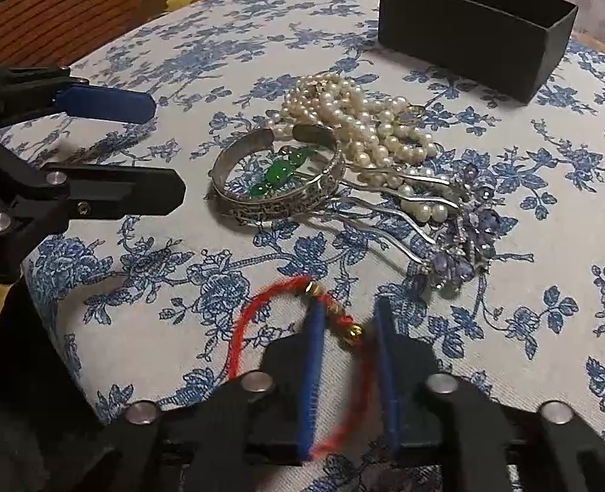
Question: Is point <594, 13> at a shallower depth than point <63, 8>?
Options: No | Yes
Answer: No

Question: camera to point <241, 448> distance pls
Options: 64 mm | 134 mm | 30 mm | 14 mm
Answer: 64 mm

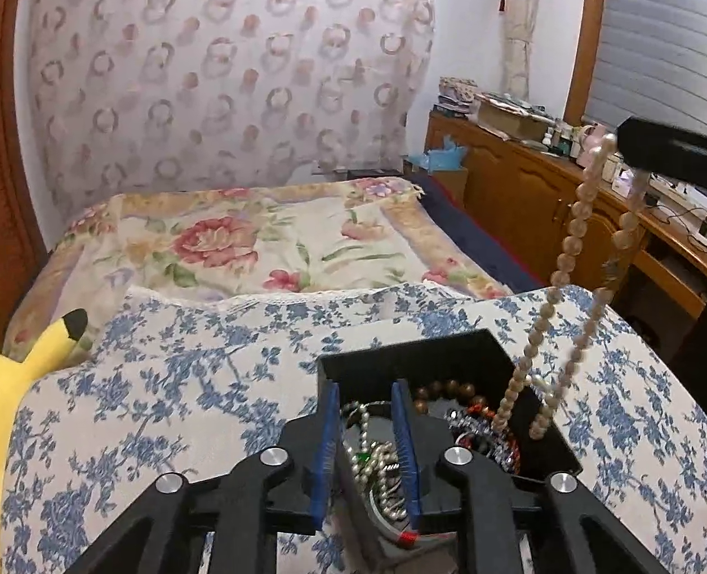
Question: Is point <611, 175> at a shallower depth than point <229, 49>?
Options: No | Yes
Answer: Yes

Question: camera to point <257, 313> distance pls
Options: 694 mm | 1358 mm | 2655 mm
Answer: 694 mm

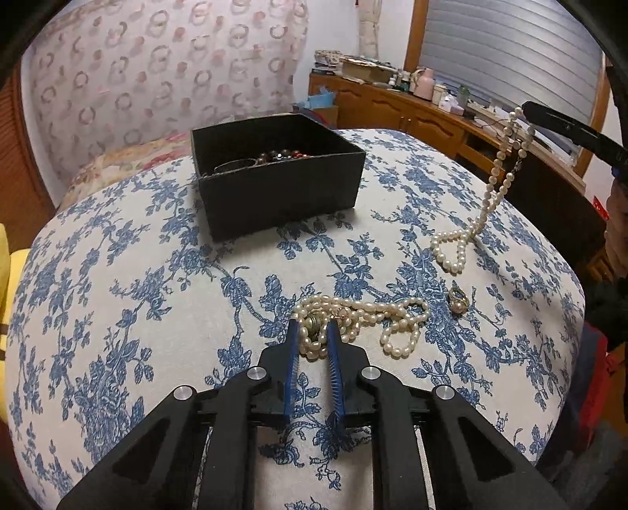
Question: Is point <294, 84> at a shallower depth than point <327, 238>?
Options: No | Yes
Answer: No

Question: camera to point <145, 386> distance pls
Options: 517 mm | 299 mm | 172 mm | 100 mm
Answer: 100 mm

